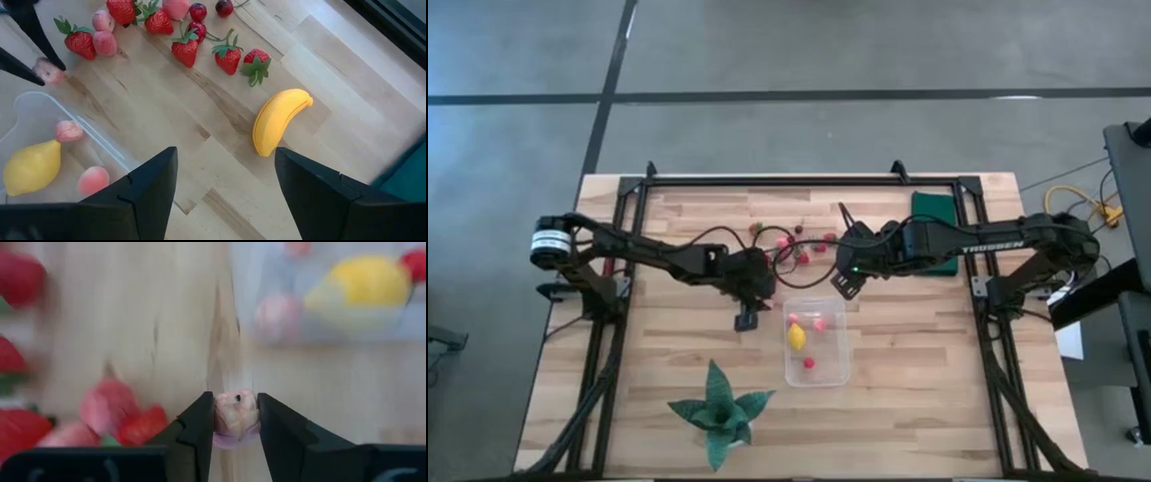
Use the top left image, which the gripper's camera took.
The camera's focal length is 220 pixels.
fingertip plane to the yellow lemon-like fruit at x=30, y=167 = 8.5 centimetres
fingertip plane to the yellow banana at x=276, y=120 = 13.1 centimetres
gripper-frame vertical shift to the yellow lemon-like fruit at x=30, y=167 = down: 6.4 centimetres
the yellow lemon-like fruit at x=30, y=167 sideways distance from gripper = left: 19.0 centimetres
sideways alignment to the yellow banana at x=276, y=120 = right: 6.1 centimetres
